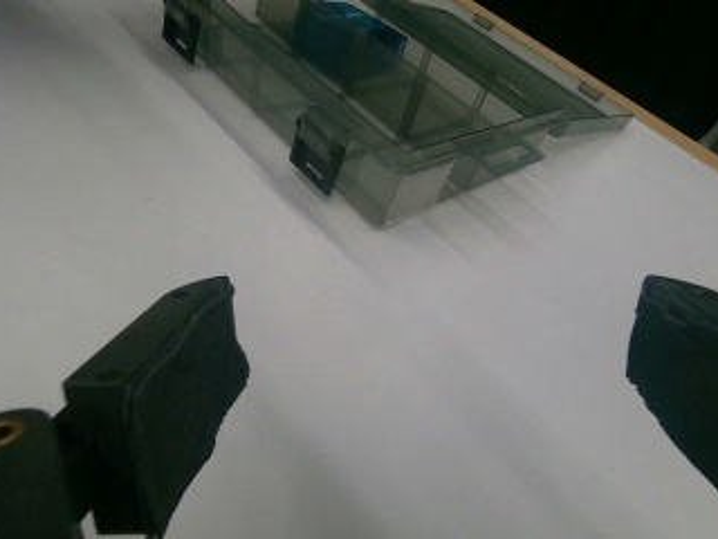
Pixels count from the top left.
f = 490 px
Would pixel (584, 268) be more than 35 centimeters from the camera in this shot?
no
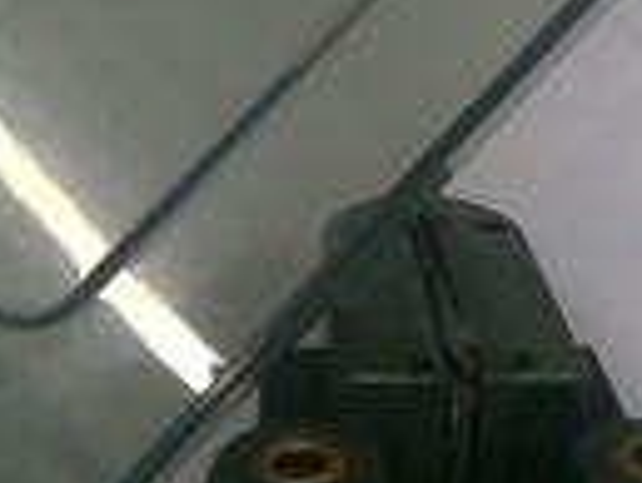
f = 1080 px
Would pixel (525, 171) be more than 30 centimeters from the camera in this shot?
no
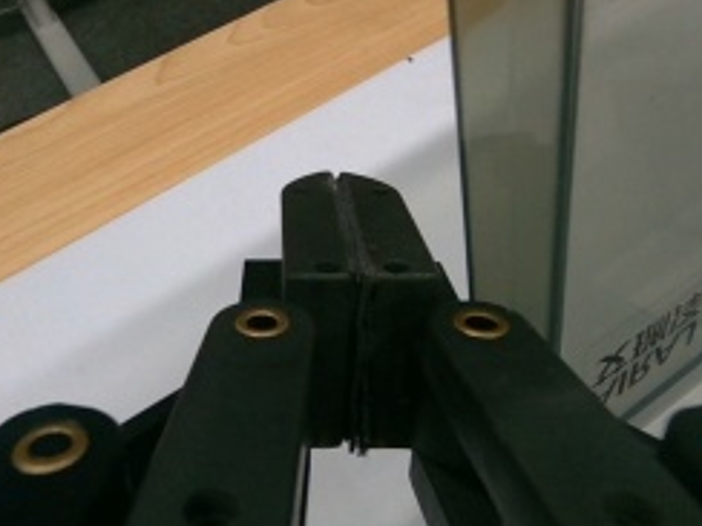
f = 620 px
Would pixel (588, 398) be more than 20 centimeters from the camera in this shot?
no
